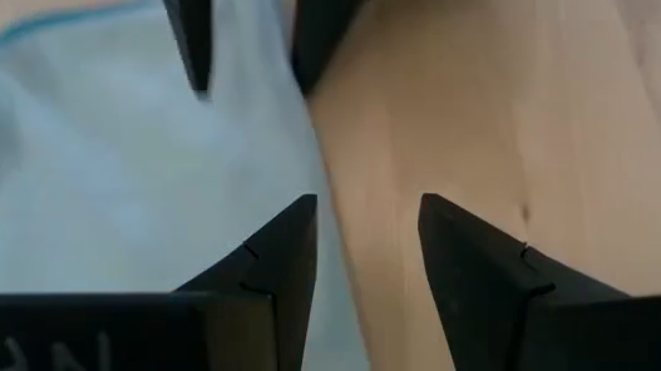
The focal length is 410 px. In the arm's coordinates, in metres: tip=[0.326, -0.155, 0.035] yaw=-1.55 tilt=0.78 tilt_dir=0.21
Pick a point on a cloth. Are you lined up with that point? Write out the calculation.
Cloth: pixel (78, 146)
Going straight down, the gripper lands at: (380, 247)
Offset right in the picture ≈ -0.140 m
Offset up in the picture ≈ 0.052 m
Picture right, in the arm's axes = (cos(yaw), sin(yaw)) = (cos(-1.55), sin(-1.55)) = (0.021, -1.000)
Picture up, in the arm's axes = (-sin(yaw), cos(yaw)) = (1.000, 0.021)
Move = offset right × picture right + offset up × picture up = -0.140 × (0.021, -1.000) + 0.052 × (1.000, 0.021) = (0.049, 0.141) m
Target = tip + move = (0.326, -0.155) + (0.049, 0.141) = (0.375, -0.014) m
Length of the move = √(0.049² + 0.141²) = 0.149 m
Lined up (within 0.02 m)? 0.149 ≥ 0.02, so no
